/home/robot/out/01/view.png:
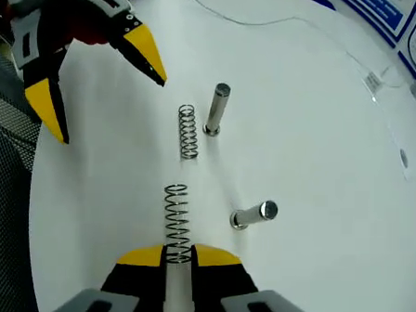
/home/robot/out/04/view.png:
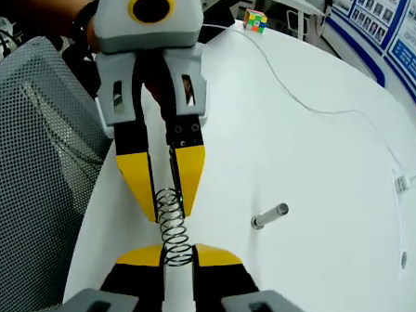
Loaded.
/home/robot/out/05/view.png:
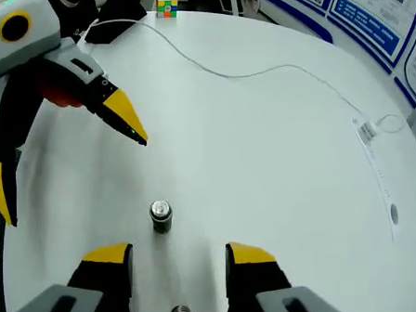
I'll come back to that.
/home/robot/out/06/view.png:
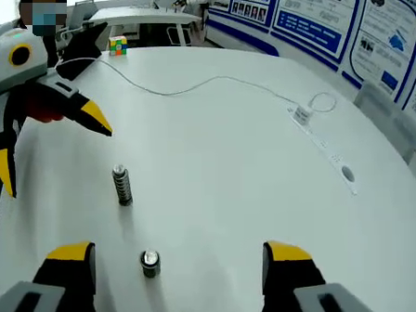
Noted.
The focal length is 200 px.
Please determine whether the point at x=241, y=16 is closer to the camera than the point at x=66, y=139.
no
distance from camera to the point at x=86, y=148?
247 millimetres
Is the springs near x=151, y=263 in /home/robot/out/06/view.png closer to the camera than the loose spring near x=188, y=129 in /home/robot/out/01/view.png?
yes
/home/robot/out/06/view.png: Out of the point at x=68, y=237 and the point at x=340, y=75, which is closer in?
the point at x=68, y=237
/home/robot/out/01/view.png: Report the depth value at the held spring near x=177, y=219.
153 millimetres
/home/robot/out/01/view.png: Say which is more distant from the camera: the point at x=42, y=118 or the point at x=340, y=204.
the point at x=340, y=204
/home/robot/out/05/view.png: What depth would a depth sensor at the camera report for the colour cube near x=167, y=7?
428 millimetres
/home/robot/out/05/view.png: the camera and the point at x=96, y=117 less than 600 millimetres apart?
yes
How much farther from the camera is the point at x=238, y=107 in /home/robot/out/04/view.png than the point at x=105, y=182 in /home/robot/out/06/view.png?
84 millimetres
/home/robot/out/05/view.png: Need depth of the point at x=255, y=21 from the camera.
543 millimetres
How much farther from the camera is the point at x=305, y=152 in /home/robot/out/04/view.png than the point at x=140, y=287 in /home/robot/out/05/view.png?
144 millimetres
